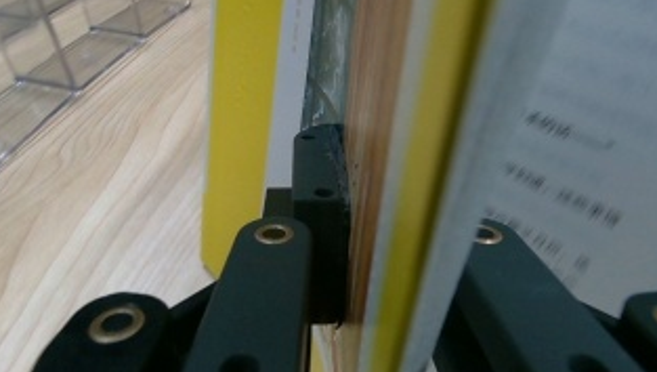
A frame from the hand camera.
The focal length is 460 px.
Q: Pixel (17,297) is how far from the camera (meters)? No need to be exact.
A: The depth is 0.19 meters.
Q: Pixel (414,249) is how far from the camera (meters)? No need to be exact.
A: The depth is 0.06 meters.
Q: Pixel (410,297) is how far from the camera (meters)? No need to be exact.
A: The depth is 0.06 meters.
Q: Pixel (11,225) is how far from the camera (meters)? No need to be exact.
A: The depth is 0.22 meters.
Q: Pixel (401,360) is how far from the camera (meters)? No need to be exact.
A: The depth is 0.07 meters.
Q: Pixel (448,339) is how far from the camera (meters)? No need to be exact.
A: The depth is 0.07 meters.
